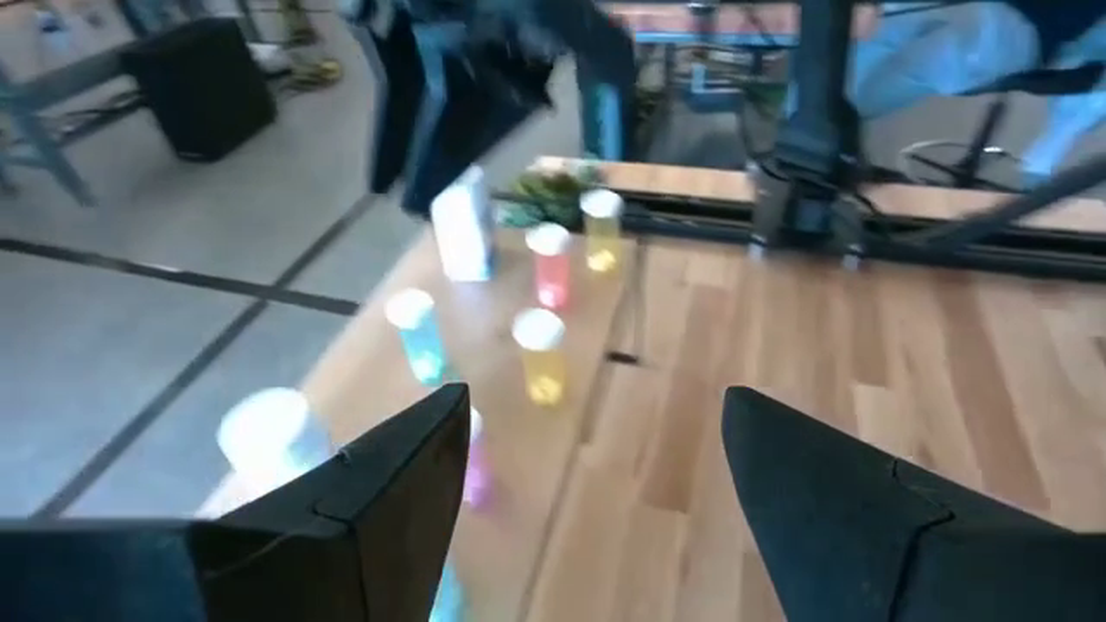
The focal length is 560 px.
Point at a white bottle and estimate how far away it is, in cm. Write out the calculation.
Location: (462, 216)
Edges: (432, 223), (493, 223)
Size in the image = 493 - 432 = 61 px
Physical size ≈ 4.6 cm
Depth = focal length · physical size / size in the image = 560 · 4.6 / 61 = 42.2 cm
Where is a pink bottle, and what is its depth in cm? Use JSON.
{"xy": [546, 239], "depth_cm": 39.7}
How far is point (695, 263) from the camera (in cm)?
68.4
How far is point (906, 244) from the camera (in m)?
0.641
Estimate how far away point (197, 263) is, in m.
2.337
